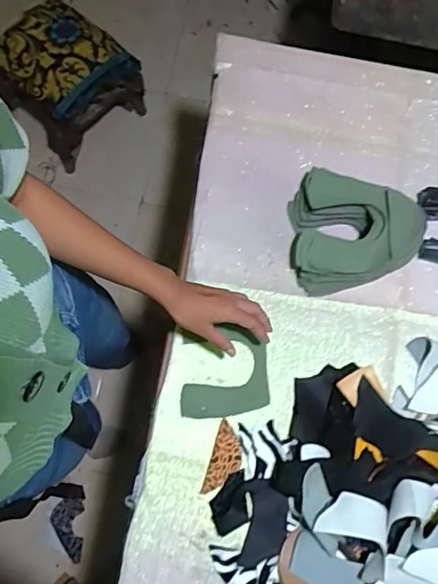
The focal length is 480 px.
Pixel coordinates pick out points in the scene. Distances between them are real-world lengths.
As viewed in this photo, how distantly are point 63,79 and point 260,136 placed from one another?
0.718m

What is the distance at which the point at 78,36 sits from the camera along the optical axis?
1.261m

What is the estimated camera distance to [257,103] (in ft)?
2.654

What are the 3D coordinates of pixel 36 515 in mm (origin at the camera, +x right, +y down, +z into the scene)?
(-489, 597, 1294)

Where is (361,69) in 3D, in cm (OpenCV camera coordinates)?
(24.3, -37.9, 82.0)

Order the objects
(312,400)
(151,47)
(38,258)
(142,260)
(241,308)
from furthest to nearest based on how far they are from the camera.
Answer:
1. (151,47)
2. (312,400)
3. (241,308)
4. (142,260)
5. (38,258)

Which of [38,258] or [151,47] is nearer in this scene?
[38,258]

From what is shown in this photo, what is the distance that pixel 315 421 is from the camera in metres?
0.671

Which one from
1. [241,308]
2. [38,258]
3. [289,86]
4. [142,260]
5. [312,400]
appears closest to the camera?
[38,258]

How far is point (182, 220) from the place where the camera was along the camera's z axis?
1.519 meters

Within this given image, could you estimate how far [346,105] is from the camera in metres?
0.818

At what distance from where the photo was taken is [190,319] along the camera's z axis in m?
0.589

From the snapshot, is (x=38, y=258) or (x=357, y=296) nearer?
(x=38, y=258)

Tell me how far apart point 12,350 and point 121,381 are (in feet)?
3.657

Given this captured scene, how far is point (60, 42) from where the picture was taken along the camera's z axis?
4.091 ft

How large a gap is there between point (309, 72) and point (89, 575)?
131.6 cm

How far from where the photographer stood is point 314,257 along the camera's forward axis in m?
0.689

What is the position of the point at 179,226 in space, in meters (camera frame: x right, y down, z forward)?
(-0.127, -0.209, 1.536)

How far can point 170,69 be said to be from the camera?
1783 millimetres

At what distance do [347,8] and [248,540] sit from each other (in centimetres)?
89.7

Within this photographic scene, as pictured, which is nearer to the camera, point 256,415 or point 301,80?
point 256,415

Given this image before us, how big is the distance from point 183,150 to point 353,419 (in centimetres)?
117.5

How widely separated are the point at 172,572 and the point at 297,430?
24.3 cm
